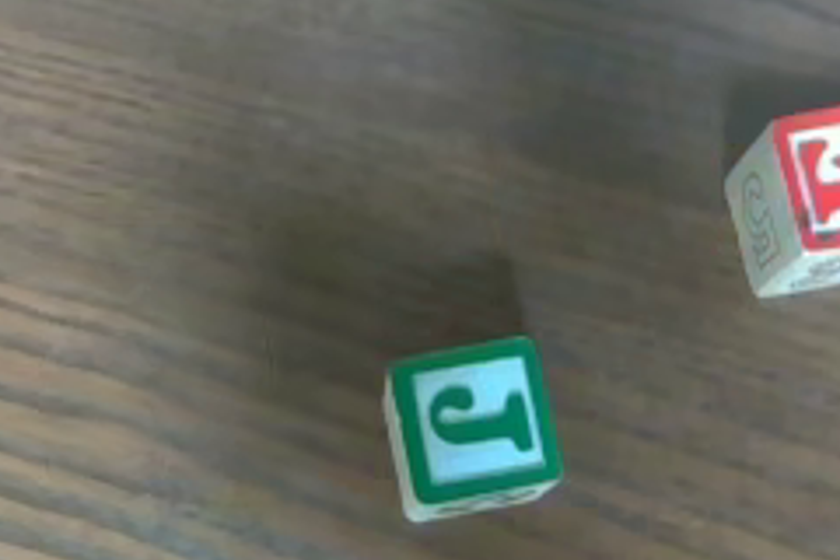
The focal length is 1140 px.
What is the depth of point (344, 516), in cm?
25.6
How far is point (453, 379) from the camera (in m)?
0.229
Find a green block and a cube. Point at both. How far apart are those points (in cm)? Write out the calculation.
Green block: pixel (467, 397), depth: about 22.8 cm
Cube: pixel (834, 180), depth: about 23.2 cm
Gap in the image plane: about 8.8 cm
Depth gap = 23.2 - 22.8 = 0.4 cm
Distance = sqrt(gap in the image plane^2 + depth gap^2) = sqrt(8.8^2 + 0.4^2) = 8.8 cm
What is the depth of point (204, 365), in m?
0.264
